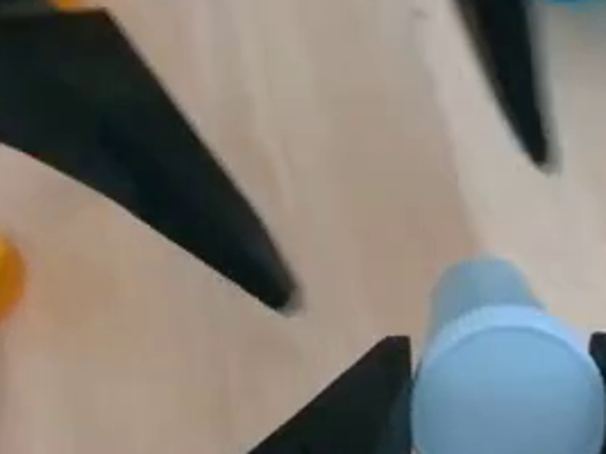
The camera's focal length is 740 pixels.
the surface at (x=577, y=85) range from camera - 28.4 cm
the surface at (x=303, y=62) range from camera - 30.8 cm
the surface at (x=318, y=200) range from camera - 29.1 cm
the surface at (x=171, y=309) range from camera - 29.1 cm
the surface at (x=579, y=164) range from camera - 27.5 cm
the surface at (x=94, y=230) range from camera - 30.6 cm
